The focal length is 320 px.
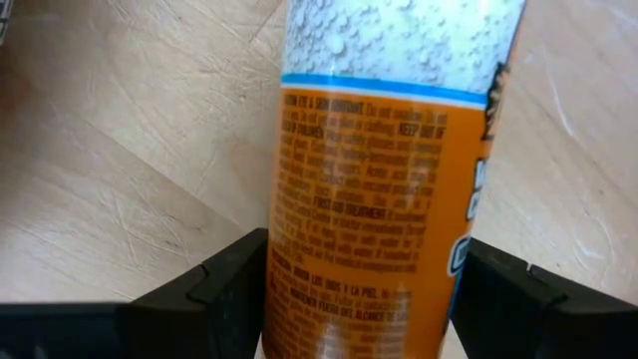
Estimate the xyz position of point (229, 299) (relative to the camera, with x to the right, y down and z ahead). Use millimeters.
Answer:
(-18, 24, 66)

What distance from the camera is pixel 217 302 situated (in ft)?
0.198

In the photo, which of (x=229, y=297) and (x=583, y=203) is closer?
(x=229, y=297)

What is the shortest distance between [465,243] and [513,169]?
36mm

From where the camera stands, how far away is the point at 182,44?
0.074 m

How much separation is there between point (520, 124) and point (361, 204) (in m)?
0.057

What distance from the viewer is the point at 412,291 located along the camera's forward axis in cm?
6.5

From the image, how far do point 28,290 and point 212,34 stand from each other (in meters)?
0.082

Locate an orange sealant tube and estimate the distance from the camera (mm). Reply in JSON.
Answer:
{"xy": [389, 200], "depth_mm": 61}

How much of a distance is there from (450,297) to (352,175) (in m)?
0.037

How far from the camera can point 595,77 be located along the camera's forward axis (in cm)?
8.7

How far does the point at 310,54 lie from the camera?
6.0 cm

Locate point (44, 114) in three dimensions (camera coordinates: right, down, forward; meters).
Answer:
(-0.065, -0.016, 0.076)

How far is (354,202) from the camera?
0.201 feet

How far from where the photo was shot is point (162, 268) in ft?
0.289

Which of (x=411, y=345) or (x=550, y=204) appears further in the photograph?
(x=550, y=204)

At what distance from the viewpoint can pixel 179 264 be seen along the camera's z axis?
8.9cm
